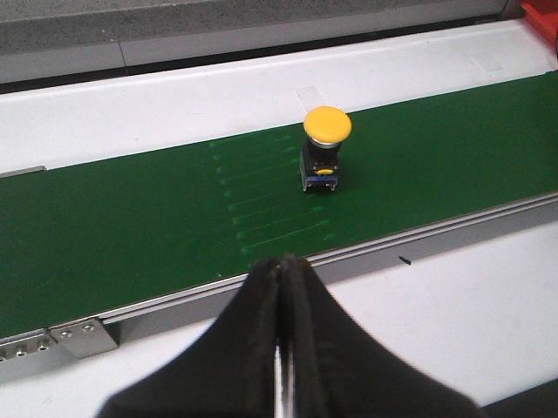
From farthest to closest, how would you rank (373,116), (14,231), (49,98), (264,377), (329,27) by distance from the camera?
(329,27) → (49,98) → (373,116) → (14,231) → (264,377)

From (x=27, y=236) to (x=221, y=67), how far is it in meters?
0.342

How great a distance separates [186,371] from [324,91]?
54.0cm

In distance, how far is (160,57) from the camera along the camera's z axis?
572 millimetres

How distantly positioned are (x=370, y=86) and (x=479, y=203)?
0.256 meters

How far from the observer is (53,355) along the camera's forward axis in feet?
1.182

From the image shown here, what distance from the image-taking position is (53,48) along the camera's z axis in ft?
1.674

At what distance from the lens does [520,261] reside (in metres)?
0.438

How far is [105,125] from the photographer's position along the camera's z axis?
1.693 feet

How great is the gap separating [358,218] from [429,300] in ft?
0.373

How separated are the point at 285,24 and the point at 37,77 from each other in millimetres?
325

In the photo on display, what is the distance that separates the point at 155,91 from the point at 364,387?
1.788 ft

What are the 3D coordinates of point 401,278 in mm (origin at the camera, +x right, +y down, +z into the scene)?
(119, 87, 420)

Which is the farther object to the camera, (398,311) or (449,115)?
(449,115)

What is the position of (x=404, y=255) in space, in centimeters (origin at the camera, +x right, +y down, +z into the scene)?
(12.7, 6.7, 43.6)

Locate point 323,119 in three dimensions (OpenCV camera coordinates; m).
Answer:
(0.035, -0.055, 0.338)

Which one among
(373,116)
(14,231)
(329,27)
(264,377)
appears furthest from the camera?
(329,27)

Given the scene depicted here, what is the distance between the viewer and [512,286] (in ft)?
1.383

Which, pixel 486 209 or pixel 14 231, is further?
pixel 486 209

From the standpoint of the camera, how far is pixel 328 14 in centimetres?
57.9

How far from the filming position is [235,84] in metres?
0.573

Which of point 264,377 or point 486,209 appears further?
point 486,209

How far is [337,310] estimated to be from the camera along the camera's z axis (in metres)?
0.089
